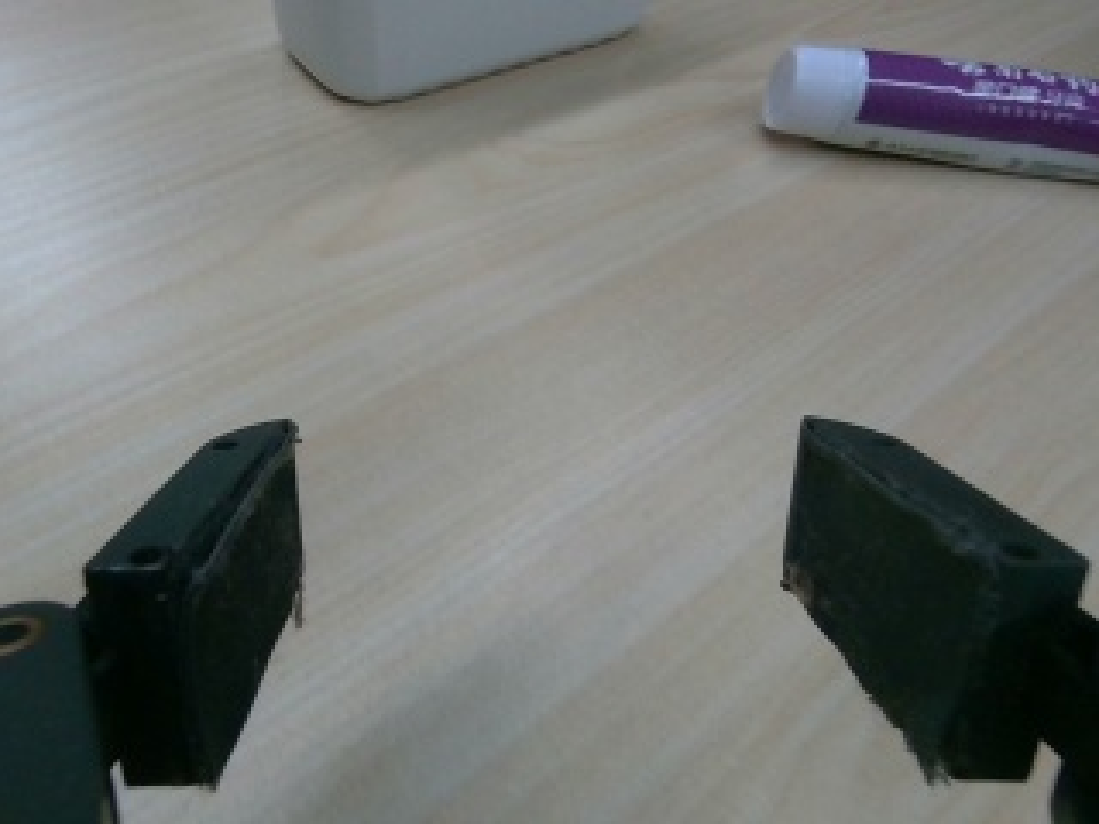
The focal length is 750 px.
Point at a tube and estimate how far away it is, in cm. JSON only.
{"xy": [1021, 111], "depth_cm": 24.4}
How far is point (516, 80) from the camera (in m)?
0.281
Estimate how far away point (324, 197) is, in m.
0.229
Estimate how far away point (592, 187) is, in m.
0.243
